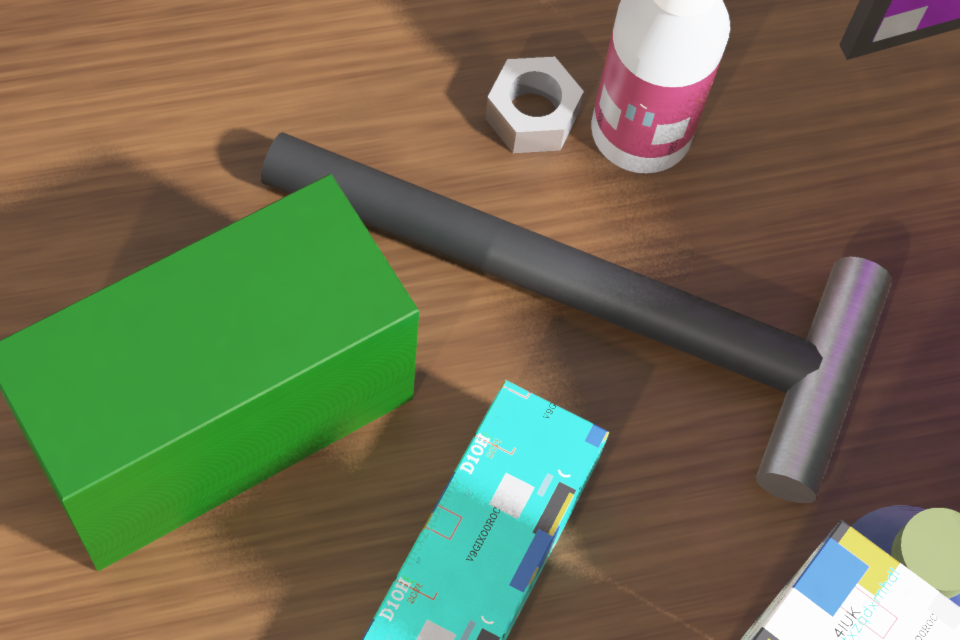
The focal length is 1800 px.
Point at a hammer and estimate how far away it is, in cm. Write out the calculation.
Location: (637, 303)
Opposite edges: (262, 182), (854, 389)
Size in pixels = sqrt((854 - 262)^2 + (389 - 182)^2) = 627 px
Actual size ≈ 27.7 cm
Distance = focal length * actual size / size in pixels = 1800 * 27.7 / 627 = 79.5 cm
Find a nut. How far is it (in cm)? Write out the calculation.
Location: (541, 83)
Opposite edges: (511, 149), (556, 59)
Size in pixels = sqrt((556 - 511)^2 + (149 - 59)^2) = 101 px
Actual size ≈ 4.7 cm
Distance = focal length * actual size / size in pixels = 1800 * 4.7 / 101 = 83.8 cm
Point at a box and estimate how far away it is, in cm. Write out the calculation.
Location: (212, 369)
Opposite edges: (38, 462), (391, 269)
Size in pixels = sqrt((391 - 38)^2 + (462 - 269)^2) = 402 px
Actual size ≈ 15.2 cm
Distance = focal length * actual size / size in pixels = 1800 * 15.2 / 402 = 68.1 cm
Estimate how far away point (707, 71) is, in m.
0.766
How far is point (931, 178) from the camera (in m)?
0.847
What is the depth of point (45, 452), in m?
0.666
